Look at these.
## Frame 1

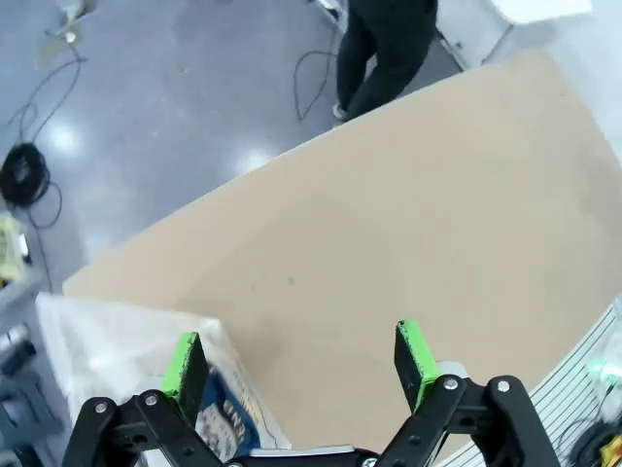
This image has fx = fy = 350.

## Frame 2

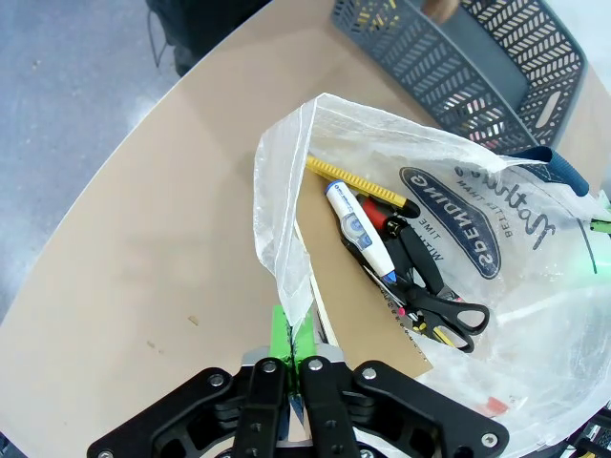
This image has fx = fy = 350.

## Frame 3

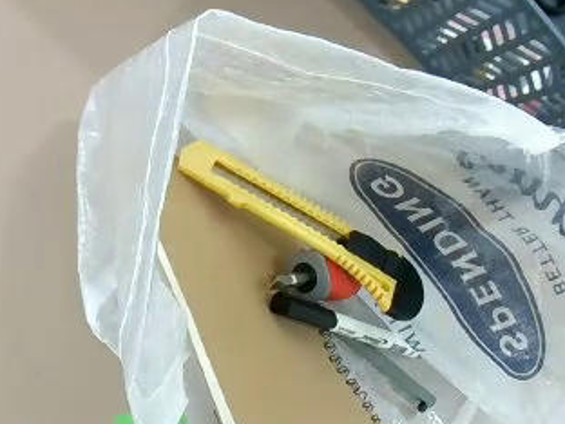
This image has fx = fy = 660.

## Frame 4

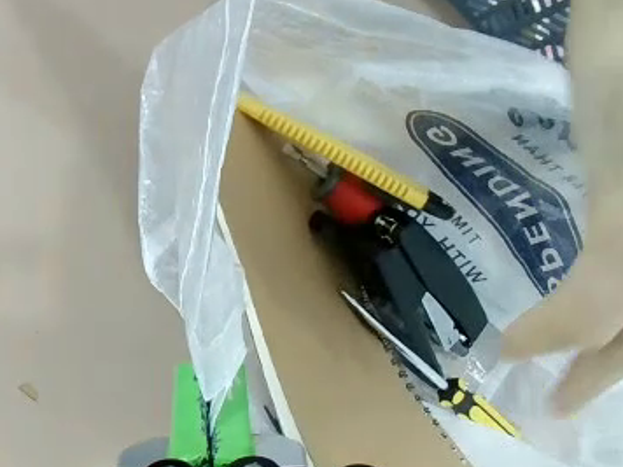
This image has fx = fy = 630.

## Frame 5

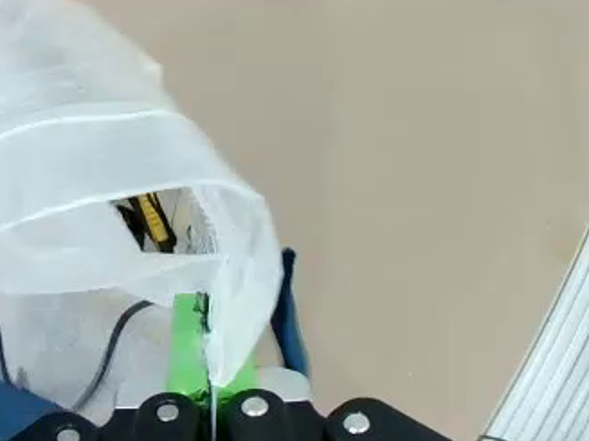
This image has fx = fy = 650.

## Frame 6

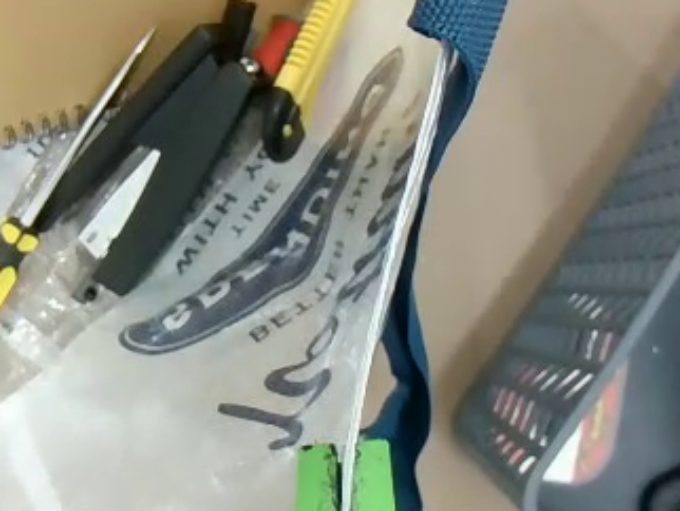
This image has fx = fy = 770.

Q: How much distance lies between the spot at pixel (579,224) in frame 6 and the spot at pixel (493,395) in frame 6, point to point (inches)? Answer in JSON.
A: {"answer_in": 4}
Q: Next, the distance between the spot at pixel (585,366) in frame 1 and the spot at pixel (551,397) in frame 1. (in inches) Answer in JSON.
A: {"answer_in": 5}
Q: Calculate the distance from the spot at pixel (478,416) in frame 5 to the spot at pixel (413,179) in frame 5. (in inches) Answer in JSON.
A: {"answer_in": 9}
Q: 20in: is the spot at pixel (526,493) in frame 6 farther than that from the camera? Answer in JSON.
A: {"answer": false}
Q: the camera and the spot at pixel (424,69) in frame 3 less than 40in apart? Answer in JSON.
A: {"answer": true}
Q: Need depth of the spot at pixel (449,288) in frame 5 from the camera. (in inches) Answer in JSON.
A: {"answer_in": 22}
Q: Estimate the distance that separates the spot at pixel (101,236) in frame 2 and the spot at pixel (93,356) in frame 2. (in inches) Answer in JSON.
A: {"answer_in": 6}
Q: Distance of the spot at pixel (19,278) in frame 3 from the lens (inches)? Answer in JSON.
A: {"answer_in": 13}
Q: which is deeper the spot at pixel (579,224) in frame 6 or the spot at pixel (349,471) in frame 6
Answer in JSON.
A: {"answer": "spot at pixel (579,224) in frame 6"}
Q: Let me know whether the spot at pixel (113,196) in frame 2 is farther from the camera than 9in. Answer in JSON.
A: {"answer": true}
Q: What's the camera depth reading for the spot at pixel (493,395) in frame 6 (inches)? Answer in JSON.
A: {"answer_in": 14}
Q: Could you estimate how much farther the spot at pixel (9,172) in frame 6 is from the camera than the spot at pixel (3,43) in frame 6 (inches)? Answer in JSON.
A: {"answer_in": 4}
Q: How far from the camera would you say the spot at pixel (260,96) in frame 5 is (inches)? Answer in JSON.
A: {"answer_in": 19}
